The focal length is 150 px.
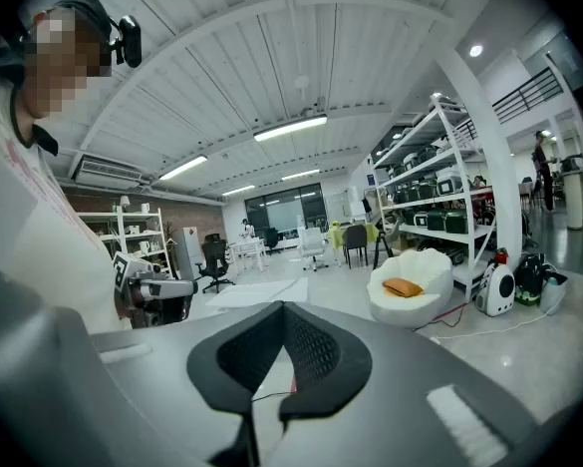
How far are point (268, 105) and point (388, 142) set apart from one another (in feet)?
19.366

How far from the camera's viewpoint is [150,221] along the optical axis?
2.792 metres

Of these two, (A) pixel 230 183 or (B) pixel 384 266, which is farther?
(A) pixel 230 183

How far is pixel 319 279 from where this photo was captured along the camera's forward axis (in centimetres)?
259.3

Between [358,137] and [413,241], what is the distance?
2.779m

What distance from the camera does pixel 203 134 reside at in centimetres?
208.9

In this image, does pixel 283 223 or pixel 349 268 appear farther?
pixel 283 223

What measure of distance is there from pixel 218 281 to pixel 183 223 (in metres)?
2.575

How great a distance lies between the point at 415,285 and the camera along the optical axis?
106.5 cm

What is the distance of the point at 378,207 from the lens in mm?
5532

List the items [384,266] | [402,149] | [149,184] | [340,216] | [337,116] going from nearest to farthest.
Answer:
[384,266] < [402,149] < [337,116] < [149,184] < [340,216]

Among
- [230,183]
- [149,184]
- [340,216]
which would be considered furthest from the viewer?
[340,216]

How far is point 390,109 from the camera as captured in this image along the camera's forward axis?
201.4cm

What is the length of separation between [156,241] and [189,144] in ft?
7.669

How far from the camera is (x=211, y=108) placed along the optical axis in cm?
158.4

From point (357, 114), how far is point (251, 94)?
5.917 feet

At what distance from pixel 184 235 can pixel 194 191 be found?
75.86 inches

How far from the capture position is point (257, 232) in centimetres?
499.0

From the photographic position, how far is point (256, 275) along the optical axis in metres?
3.459

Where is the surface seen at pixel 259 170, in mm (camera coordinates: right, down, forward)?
(-978, -1952, 4365)

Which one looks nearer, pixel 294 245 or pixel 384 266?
pixel 384 266

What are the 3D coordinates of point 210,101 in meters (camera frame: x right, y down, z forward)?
(-1.076, -1.774, 1.457)

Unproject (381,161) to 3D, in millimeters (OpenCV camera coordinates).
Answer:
(1607, -1267, 2310)
